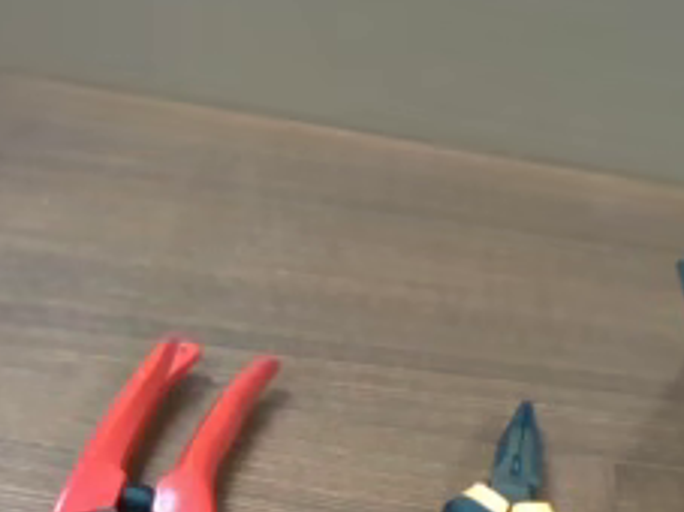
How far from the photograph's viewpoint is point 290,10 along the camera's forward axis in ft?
1.957

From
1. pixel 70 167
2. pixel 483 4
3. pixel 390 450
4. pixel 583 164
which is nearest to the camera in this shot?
pixel 390 450

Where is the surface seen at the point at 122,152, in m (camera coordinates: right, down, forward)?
(-0.120, -0.057, 0.561)

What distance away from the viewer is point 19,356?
394 millimetres

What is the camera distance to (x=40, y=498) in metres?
0.331

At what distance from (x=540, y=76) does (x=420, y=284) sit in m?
0.192

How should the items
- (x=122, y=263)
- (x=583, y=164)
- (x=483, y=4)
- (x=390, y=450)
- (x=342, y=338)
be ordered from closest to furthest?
(x=390, y=450)
(x=342, y=338)
(x=122, y=263)
(x=483, y=4)
(x=583, y=164)

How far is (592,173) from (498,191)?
0.076 m

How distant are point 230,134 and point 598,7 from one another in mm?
229

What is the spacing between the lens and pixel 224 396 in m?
0.360

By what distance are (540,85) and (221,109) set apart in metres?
0.199

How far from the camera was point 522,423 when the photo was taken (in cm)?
36.8

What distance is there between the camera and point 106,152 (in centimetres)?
55.9

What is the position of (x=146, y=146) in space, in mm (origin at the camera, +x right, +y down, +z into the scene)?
(-109, -62, 572)

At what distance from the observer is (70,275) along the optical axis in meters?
0.450

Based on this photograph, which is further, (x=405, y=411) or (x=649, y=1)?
(x=649, y=1)

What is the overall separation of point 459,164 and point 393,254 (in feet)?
0.405

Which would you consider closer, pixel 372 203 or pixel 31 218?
pixel 31 218

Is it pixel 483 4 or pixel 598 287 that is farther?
pixel 483 4

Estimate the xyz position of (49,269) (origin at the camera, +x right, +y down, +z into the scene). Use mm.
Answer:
(-129, 7, 451)

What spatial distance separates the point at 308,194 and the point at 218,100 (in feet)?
0.407

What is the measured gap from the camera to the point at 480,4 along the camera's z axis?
57.8 cm

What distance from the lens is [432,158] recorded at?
602mm
